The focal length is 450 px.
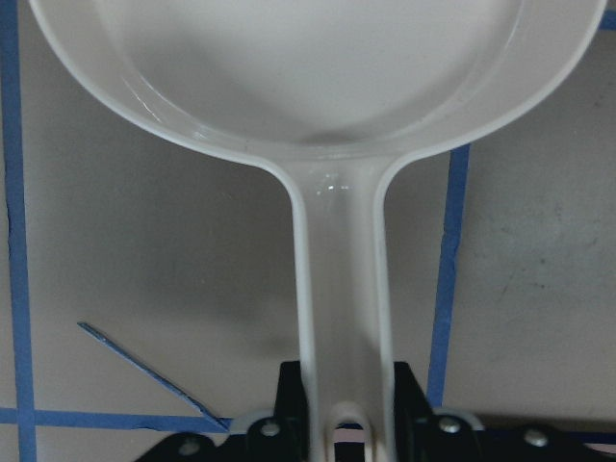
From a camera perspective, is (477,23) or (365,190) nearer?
(365,190)

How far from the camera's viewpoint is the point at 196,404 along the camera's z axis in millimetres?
257

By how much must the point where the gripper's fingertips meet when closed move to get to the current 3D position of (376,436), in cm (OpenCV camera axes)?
(0.8, 0.4, -2.6)

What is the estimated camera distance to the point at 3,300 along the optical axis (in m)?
0.246

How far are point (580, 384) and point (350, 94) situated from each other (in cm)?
21.6

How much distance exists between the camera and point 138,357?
25.3 cm

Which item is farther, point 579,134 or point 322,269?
point 579,134

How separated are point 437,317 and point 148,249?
0.542ft

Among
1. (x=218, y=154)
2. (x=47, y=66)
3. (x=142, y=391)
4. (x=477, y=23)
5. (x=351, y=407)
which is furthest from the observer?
(x=142, y=391)

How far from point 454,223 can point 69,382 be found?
23.5 cm

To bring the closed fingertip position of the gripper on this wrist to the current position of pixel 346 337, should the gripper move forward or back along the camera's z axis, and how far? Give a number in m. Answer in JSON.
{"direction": "back", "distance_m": 0.020}

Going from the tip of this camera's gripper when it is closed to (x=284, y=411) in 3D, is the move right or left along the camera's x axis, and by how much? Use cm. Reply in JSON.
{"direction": "left", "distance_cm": 2.0}

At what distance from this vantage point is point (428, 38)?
0.200 m

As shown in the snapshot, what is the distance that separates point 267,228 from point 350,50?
0.100 m

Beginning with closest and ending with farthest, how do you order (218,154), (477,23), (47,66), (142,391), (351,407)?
(351,407)
(218,154)
(477,23)
(47,66)
(142,391)

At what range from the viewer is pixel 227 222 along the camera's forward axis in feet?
0.798

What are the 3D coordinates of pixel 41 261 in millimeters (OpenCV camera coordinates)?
(-147, 16, 243)

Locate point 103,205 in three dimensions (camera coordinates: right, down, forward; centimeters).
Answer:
(-11.1, -1.5, 24.0)

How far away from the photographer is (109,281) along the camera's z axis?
0.807 ft

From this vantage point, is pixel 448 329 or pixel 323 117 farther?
pixel 448 329

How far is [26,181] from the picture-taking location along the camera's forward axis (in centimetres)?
23.7

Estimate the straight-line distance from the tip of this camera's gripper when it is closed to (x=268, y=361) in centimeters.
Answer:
10.3

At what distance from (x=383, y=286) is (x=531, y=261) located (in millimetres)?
148

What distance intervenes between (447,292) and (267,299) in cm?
10.1

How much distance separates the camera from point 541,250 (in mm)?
250

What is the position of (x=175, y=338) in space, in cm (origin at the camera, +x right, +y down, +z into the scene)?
(-7.6, 6.0, 25.2)

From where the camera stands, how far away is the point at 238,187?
240 millimetres
